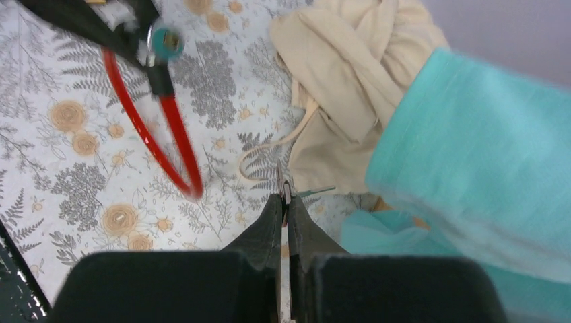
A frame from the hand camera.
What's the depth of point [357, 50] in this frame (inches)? roughly 14.9 in
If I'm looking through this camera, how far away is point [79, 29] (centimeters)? roughly 19.0 cm
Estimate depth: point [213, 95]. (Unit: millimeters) roughly 420 mm
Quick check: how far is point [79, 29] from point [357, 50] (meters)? roughly 0.301 m
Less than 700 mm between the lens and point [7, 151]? yes
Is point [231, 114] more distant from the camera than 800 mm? no
